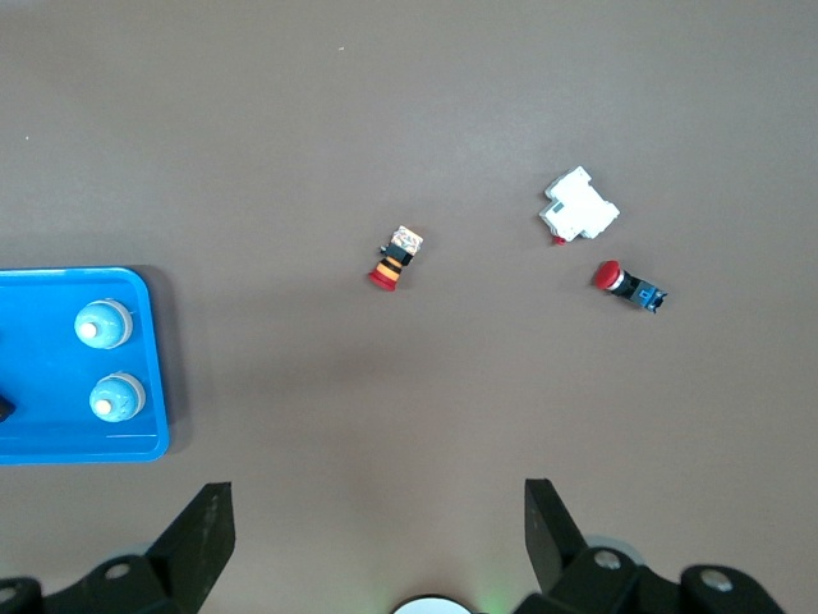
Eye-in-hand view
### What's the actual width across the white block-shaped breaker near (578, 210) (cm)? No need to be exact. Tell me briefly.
It measures about 7 cm.

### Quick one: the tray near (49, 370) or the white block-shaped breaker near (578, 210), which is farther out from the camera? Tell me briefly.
That's the tray.

